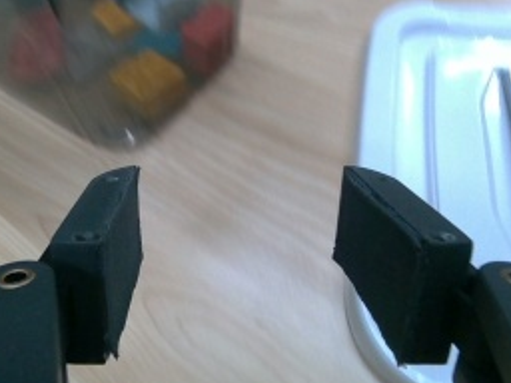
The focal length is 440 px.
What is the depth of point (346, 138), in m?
0.24
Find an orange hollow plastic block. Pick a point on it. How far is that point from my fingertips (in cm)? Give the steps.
Where the fingertips would meet: at (238, 198), depth ~ 11.2 cm
Orange hollow plastic block: at (148, 78), depth ~ 22.3 cm
Forward = object depth - fingertip depth = 22.3 - 11.2 = 11.1 cm
Right of the fingertips ~ -3.7 cm
Down from the fingertips ~ -5.5 cm
Distance = sqrt(forward**2 + right**2 + down**2) = sqrt(11.1**2 + (-3.7)**2 + (-5.5)**2) = 12.9 cm
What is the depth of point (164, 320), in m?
0.20
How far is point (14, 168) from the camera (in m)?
0.26
